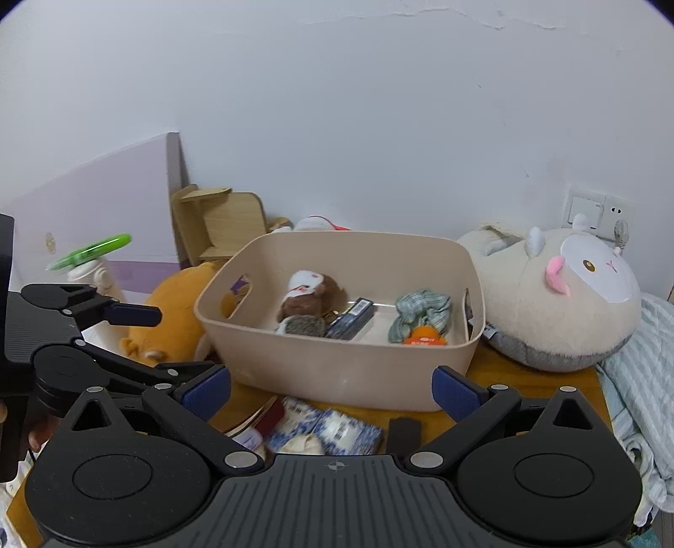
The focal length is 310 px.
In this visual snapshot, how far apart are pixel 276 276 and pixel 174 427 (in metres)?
0.414

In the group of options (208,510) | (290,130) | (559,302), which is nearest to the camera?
(208,510)

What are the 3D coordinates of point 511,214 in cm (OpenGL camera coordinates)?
(31.4, 14.7, -49.1)

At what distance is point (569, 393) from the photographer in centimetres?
7.5

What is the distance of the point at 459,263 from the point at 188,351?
13.80 inches

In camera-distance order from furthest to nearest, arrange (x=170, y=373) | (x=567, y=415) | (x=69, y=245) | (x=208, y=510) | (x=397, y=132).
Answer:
(x=69, y=245)
(x=397, y=132)
(x=170, y=373)
(x=567, y=415)
(x=208, y=510)

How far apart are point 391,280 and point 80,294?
37.5 centimetres

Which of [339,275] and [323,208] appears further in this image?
[323,208]

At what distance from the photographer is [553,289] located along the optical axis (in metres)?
0.275

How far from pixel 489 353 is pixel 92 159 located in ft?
3.526

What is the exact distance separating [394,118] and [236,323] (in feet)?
1.327

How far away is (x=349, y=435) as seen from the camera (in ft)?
0.929

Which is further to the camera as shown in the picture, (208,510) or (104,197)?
(104,197)

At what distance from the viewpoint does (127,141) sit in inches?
23.47

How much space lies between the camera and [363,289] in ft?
1.499

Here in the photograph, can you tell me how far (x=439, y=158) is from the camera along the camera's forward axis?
18.79 inches

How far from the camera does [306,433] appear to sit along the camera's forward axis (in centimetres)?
29.2

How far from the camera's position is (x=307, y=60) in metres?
0.427

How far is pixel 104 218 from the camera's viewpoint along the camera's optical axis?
665 mm

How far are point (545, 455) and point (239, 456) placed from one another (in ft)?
0.218

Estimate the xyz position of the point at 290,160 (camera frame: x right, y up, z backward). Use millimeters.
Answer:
(-87, 255, -549)

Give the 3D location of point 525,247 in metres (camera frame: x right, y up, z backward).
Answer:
(0.228, 0.059, -0.330)

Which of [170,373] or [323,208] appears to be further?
[323,208]
